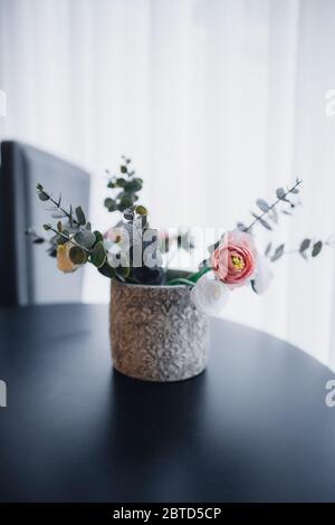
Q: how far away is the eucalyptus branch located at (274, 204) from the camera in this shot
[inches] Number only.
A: 29.9
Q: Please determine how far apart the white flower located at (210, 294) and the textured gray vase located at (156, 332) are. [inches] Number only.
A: 4.3
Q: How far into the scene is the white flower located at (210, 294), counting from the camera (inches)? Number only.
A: 29.3
